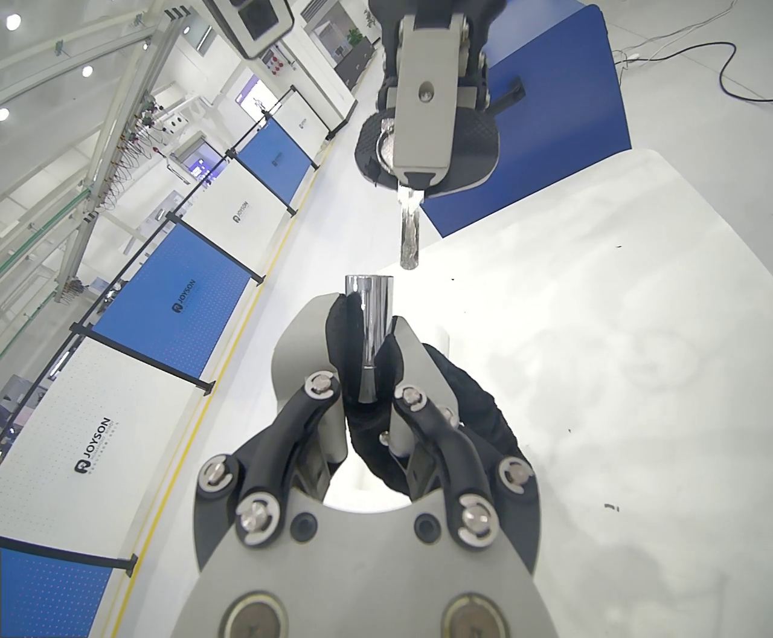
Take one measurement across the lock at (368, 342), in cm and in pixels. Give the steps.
True size ≈ 4.8 cm
Endpoints: (368, 275), (368, 399)
Size in the image = 399 - 275 = 124 px
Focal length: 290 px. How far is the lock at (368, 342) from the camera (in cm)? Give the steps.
Depth = focal length × true size / size in the image = 290 × 4.8 / 124 = 11.2 cm
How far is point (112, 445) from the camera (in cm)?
233.9
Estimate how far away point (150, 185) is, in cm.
437.6
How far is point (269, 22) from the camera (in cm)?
13.7
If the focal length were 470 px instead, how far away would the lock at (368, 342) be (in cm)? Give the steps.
Depth = focal length × true size / size in the image = 470 × 4.8 / 124 = 18.2 cm
